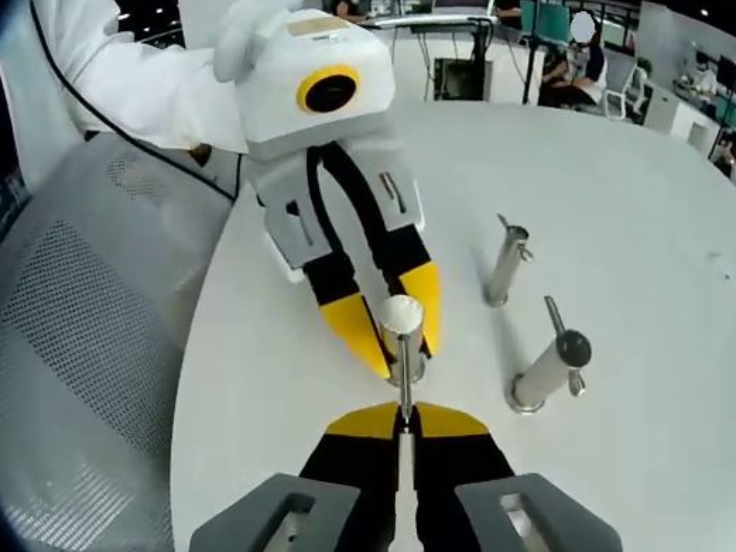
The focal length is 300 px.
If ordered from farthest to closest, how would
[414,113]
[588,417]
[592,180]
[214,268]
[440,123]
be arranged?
[414,113] → [440,123] → [592,180] → [214,268] → [588,417]

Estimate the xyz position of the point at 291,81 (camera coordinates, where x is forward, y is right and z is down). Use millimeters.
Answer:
(94, -31, -74)

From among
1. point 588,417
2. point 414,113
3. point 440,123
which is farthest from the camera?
point 414,113

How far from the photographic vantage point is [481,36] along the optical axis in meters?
0.56

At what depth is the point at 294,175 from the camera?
14.5 centimetres

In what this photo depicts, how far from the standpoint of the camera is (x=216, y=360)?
18.8cm

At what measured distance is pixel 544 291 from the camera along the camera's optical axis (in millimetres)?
197

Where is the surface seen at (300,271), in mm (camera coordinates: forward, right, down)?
(143, -33, -2)

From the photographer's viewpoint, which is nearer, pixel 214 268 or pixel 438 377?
pixel 438 377

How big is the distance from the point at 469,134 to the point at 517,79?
1868mm

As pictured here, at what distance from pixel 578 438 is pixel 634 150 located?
1.867 feet

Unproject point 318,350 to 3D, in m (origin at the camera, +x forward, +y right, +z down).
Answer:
(0.188, -0.032, 0.048)

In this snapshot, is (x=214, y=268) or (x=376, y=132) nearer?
(x=376, y=132)

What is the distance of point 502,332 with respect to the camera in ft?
0.60

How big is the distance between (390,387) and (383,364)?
35 millimetres

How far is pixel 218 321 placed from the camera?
21.1cm

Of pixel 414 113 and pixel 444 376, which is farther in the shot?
pixel 414 113

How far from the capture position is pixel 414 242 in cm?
15.0

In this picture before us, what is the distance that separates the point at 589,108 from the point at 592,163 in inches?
85.18

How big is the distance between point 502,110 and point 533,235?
35.6 centimetres

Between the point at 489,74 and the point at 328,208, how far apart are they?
207.7 centimetres

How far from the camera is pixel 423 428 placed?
0.09 meters

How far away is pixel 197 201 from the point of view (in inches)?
10.85
